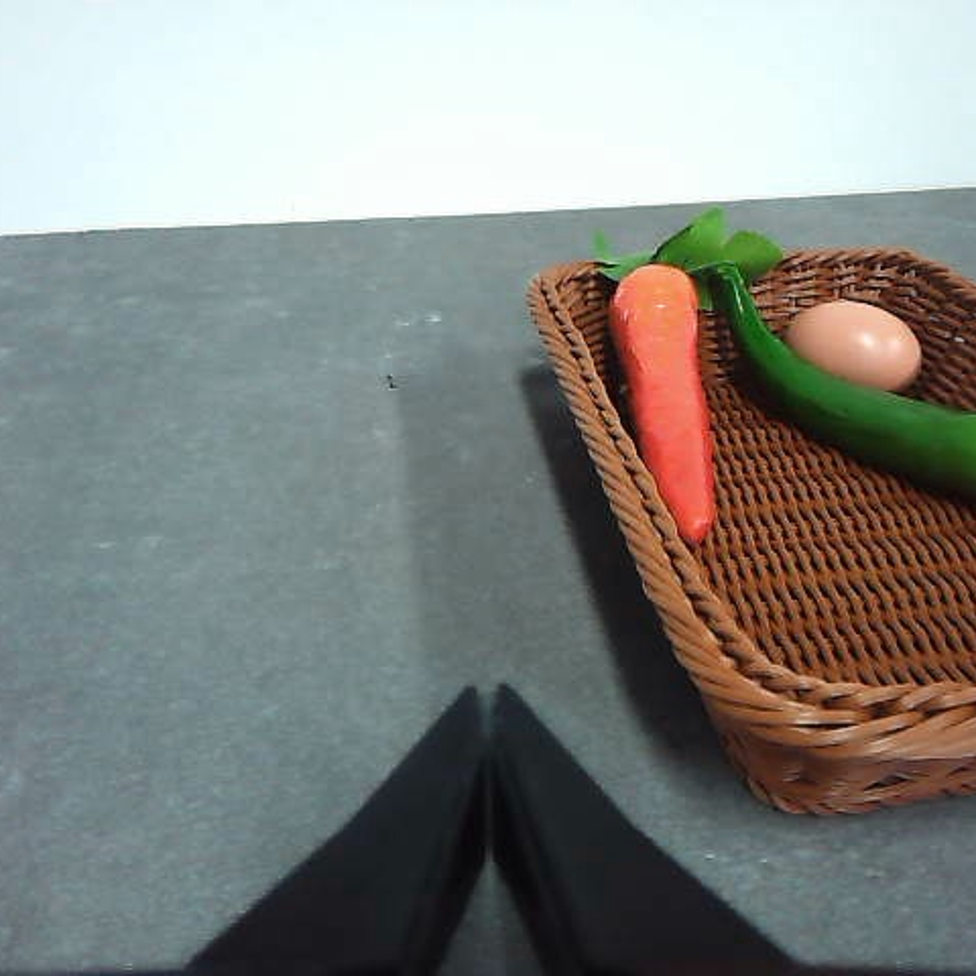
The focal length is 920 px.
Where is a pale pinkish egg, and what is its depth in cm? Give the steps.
Pixel: (855, 344)
Endpoints: (801, 313), (917, 371)
Size in the image = sqrt((917 - 801)^2 + (371 - 313)^2) = 130 px
Physical size ≈ 5.7 cm
Distance = focal length * physical size / size in the image = 920 * 5.7 / 130 = 40.3 cm
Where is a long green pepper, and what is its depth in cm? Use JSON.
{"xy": [881, 425], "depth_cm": 36.4}
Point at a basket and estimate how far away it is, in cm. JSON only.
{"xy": [881, 712], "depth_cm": 19.8}
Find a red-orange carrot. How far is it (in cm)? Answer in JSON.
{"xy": [665, 387], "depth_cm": 36.5}
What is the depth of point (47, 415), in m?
0.45
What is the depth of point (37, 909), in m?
0.23
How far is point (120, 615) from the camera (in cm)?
32.8
